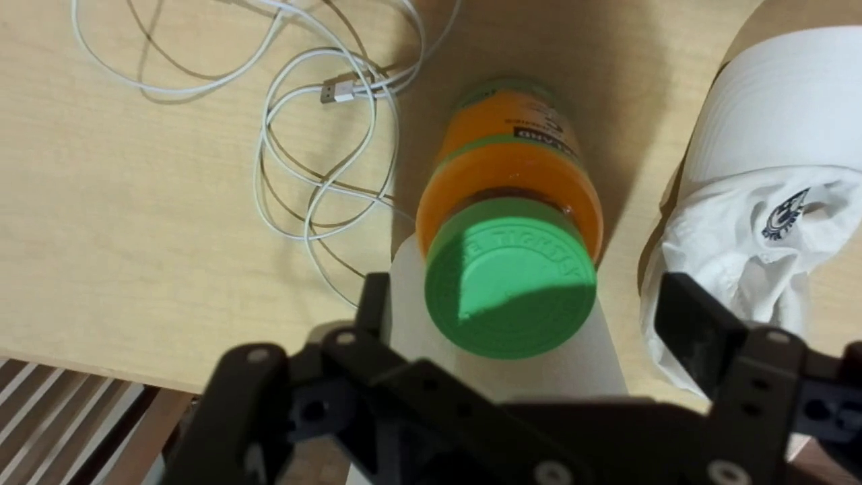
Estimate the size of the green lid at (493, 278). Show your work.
Actual size ≈ 6.7 cm
Opposite edges: (425, 278), (596, 278)
Size in pixels = 596 - 425 = 171 px
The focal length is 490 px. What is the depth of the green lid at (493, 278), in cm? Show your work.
Depth = focal length × actual size / size in pixels = 490 × 6.7 / 171 = 19.2 cm
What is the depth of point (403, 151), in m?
0.376
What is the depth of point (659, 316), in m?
0.160
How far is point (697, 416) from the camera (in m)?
0.092
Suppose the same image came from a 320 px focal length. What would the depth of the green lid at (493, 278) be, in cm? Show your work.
Depth = focal length × actual size / size in pixels = 320 × 6.7 / 171 = 12.5 cm
